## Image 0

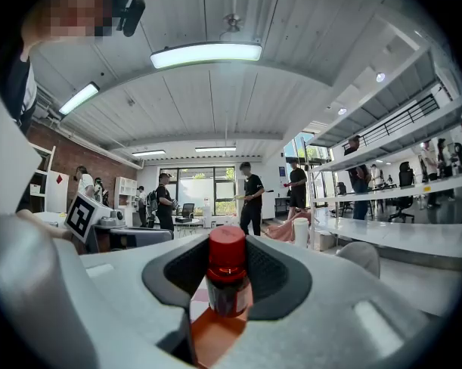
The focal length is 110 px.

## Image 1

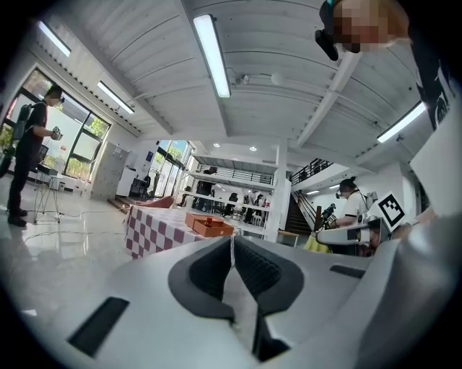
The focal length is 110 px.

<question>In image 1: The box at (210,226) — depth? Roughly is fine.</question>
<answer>0.6 meters</answer>
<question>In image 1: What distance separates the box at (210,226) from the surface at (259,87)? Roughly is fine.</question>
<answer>2.2 meters</answer>
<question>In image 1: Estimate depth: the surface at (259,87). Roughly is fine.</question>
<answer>1.4 meters</answer>
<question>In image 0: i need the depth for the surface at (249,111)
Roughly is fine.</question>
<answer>2.2 meters</answer>
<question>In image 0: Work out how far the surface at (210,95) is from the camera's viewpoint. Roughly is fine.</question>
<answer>1.7 meters</answer>
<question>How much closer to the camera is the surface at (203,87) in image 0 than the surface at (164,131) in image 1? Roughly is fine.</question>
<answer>1.8 meters</answer>
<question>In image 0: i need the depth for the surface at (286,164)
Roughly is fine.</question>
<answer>4.9 meters</answer>
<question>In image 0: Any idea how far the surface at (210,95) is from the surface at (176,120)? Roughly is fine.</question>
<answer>1.1 meters</answer>
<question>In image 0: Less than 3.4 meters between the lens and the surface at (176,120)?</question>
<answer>Yes</answer>
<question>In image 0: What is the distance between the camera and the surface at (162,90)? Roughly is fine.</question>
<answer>1.4 meters</answer>
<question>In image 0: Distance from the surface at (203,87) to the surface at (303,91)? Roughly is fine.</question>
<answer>1.8 meters</answer>
